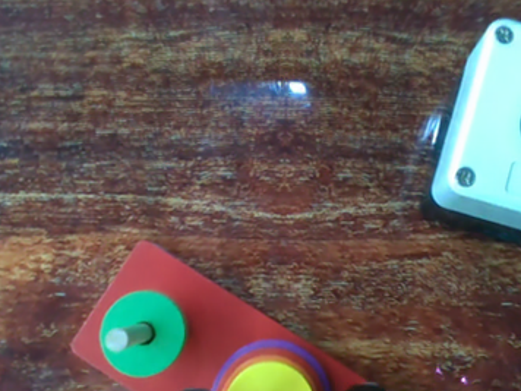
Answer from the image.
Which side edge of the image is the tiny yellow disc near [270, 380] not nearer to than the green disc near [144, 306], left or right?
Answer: left
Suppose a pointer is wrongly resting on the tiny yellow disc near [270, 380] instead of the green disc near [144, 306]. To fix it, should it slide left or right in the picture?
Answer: left
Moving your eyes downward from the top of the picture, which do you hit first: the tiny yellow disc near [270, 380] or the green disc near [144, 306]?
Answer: the green disc
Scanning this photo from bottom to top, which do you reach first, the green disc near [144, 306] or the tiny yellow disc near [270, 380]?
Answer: the tiny yellow disc
